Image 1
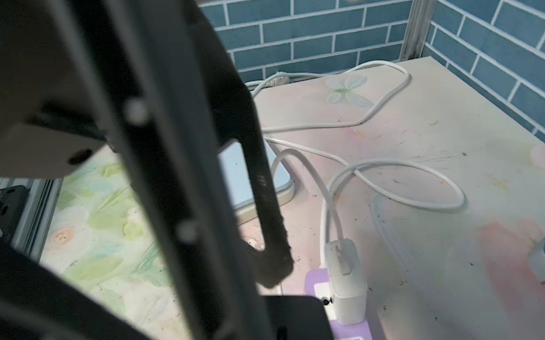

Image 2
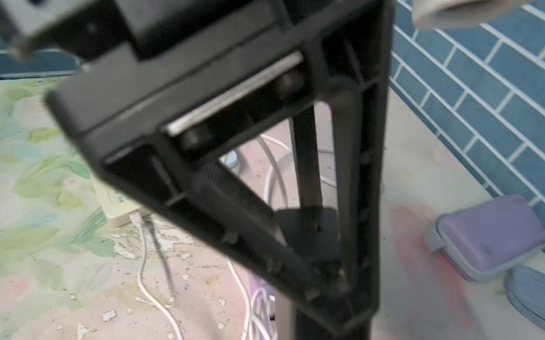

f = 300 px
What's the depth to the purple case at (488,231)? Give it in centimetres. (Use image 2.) 37.4 centimetres or so.
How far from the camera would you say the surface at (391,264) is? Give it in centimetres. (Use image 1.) About 32.7 centimetres.
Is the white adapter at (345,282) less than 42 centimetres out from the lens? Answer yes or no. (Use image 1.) Yes
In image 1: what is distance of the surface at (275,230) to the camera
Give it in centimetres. Estimated at 12.4 centimetres.
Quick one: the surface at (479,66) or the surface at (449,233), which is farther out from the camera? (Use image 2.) The surface at (479,66) is farther.
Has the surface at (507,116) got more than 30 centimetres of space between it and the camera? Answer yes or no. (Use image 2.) Yes
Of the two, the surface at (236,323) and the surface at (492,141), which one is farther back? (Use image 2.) The surface at (492,141) sits farther back.
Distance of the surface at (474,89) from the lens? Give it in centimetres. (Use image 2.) The depth is 49.4 centimetres.
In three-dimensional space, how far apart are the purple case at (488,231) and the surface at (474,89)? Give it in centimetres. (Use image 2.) Straight line: 23.5 centimetres.
